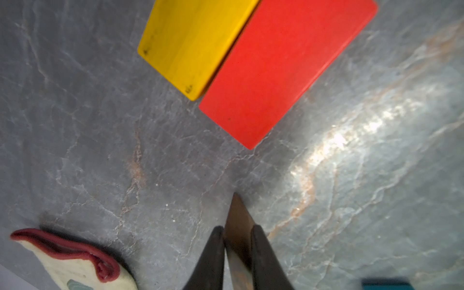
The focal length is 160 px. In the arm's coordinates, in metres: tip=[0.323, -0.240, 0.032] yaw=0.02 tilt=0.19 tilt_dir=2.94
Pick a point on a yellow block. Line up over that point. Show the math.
Yellow block: at (193, 42)
Spot straight below the gripper: (234, 235)
Offset right in the image: about -0.014 m
Offset up in the image: about 0.091 m
Image right, in the arm's axes = (cos(yaw), sin(yaw)) = (cos(0.02), sin(0.02)) = (1.000, 0.020)
Image up, in the arm's axes = (-sin(yaw), cos(yaw)) = (-0.020, 1.000)
Move = offset right * image right + offset up * image up = -0.014 * (1.000, 0.020) + 0.091 * (-0.020, 1.000) = (-0.016, 0.091) m
Goal = tip + move = (0.323, -0.240) + (-0.016, 0.091) = (0.307, -0.149) m
Distance to move = sqrt((-0.016)^2 + 0.091^2) = 0.092 m
Lined up to begin with (within 0.02 m)? 0.092 >= 0.02, so no
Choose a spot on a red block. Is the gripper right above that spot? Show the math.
Red block: at (283, 70)
Spot straight below the gripper: (234, 235)
Offset right in the image: about 0.019 m
Offset up in the image: about 0.083 m
Image right, in the arm's axes = (cos(yaw), sin(yaw)) = (cos(0.02), sin(0.02)) = (1.000, 0.020)
Image up, in the arm's axes = (-sin(yaw), cos(yaw)) = (-0.020, 1.000)
Move = offset right * image right + offset up * image up = 0.019 * (1.000, 0.020) + 0.083 * (-0.020, 1.000) = (0.017, 0.083) m
Goal = tip + move = (0.323, -0.240) + (0.017, 0.083) = (0.340, -0.157) m
Distance to move = sqrt(0.017^2 + 0.083^2) = 0.085 m
Lined up (within 0.02 m)? 0.085 >= 0.02, so no
